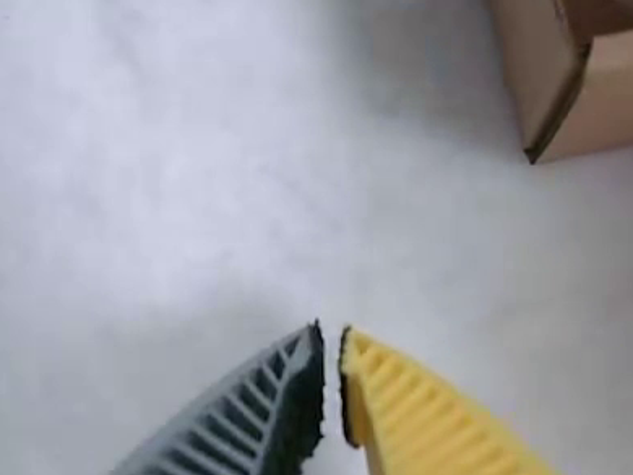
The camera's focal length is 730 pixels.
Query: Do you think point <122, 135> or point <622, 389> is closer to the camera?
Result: point <622, 389>
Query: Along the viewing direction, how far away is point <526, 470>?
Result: about 9.1 cm
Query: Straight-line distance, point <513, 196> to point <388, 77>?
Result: about 3.7 cm
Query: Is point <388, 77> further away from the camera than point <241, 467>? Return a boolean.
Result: true
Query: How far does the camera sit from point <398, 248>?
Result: about 15.0 cm
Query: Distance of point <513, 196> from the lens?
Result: about 14.8 cm
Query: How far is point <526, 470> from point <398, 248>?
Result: about 6.5 cm
